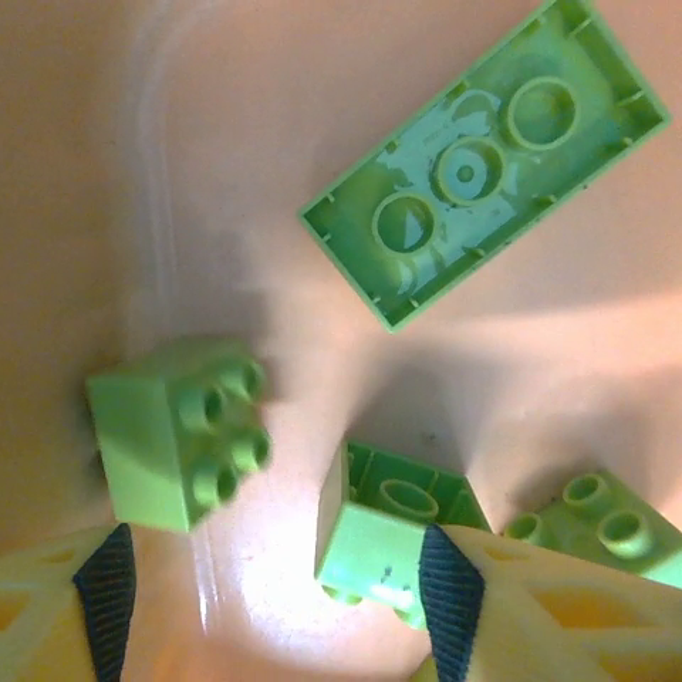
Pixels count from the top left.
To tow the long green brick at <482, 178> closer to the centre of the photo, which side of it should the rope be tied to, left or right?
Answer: Left.
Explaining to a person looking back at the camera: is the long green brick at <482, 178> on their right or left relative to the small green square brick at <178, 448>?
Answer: Left.
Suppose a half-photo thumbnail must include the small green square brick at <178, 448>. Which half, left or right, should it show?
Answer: Left.
